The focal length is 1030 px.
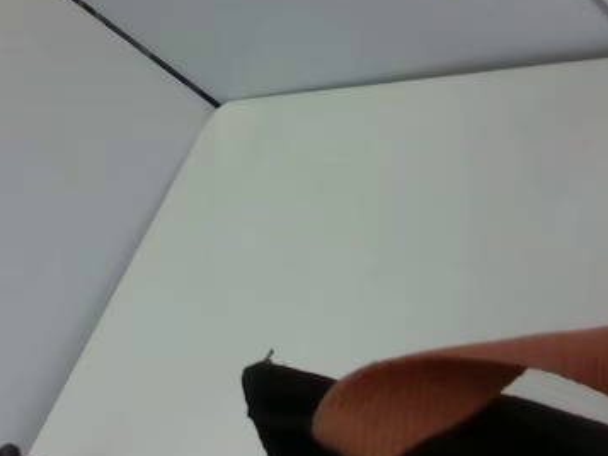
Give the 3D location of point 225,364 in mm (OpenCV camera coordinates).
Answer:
(-49, 86, 644)

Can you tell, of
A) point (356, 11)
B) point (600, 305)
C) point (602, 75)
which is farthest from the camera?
point (356, 11)

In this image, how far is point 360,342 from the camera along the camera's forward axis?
56.0 centimetres

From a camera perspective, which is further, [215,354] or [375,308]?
[215,354]

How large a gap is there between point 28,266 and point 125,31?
19.8 centimetres

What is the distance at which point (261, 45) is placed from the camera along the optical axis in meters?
0.71

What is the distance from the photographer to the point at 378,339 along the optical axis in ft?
1.80

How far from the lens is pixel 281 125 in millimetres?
754

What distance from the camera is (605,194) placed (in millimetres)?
488

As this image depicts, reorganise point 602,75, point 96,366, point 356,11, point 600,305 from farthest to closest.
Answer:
point 96,366, point 356,11, point 602,75, point 600,305

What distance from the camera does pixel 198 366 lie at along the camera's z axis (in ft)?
2.18

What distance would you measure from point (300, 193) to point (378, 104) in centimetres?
7.7

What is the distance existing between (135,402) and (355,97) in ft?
0.84

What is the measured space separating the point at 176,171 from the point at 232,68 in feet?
0.39

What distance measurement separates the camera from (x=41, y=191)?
78.6cm

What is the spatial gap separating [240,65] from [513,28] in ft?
0.85

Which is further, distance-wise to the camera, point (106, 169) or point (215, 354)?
point (106, 169)

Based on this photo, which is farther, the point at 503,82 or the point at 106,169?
the point at 106,169

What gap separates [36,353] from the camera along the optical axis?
79.5 centimetres

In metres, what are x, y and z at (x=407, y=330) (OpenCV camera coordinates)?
(0.054, 0.053, 0.537)

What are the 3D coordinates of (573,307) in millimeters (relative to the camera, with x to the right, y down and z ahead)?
(119, 35, 466)

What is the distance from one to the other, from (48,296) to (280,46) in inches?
10.77

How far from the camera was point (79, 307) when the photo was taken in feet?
2.67
